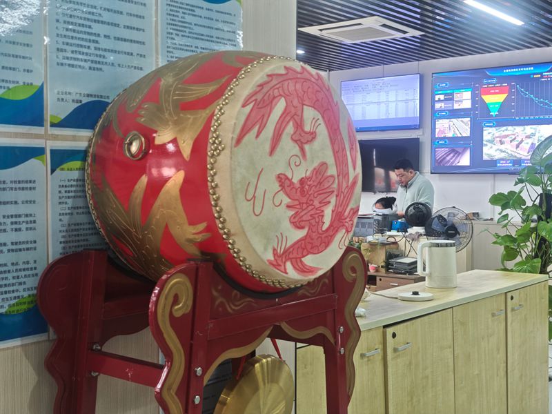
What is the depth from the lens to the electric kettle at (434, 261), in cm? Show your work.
Opposite edges: (436, 239), (436, 288)
Real size parallel to the image plane ≈ 22.6 cm
Apparent size = 288 − 239 = 49 px
Focal length ≈ 730 px
Distance from the camera = focal length × real size / apparent size = 730 × 22.6 / 49 = 336.7 cm
